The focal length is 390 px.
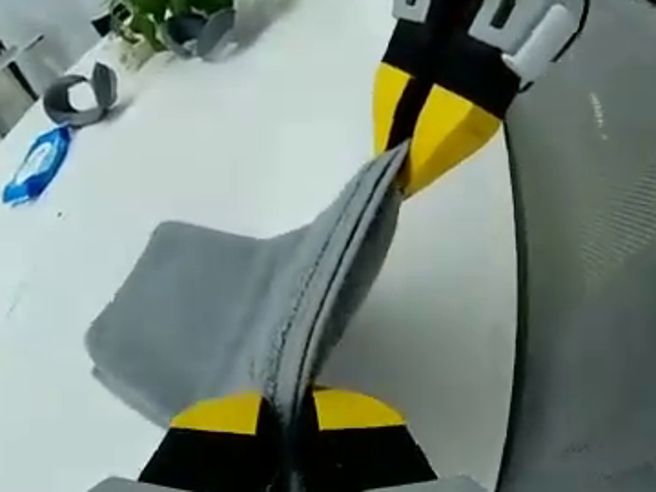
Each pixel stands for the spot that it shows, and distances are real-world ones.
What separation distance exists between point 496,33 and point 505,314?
22.4 centimetres

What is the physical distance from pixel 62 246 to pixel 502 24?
0.539 meters

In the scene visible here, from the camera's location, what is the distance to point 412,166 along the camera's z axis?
14.9cm

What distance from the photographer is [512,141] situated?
14.81 inches

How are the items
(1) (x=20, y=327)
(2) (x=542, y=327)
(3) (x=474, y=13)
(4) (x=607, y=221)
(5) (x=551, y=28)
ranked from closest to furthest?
1. (5) (x=551, y=28)
2. (3) (x=474, y=13)
3. (2) (x=542, y=327)
4. (4) (x=607, y=221)
5. (1) (x=20, y=327)

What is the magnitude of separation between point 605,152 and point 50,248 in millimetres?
714

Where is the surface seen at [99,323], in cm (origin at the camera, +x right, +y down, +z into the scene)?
(-23.0, 8.4, 33.9)

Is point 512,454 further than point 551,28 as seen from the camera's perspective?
Yes

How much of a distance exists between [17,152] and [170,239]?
2.229 feet

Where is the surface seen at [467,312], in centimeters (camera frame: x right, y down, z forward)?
(10.9, 5.3, 28.8)

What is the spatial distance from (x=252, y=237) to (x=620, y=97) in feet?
1.663

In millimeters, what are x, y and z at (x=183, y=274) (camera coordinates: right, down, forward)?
(-139, 29, 356)

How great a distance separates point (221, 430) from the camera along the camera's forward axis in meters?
0.083

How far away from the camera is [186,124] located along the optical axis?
1.735 feet

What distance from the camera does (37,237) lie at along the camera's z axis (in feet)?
1.527

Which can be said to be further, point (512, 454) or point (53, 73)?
point (53, 73)

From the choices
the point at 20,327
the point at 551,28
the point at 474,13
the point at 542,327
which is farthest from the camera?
the point at 20,327

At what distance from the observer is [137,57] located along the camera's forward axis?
2.336 feet

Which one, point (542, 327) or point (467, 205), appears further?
point (467, 205)

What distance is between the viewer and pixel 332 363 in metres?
0.287

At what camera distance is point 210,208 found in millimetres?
411

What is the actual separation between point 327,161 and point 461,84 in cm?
29.4

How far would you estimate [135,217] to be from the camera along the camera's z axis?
1.421 feet
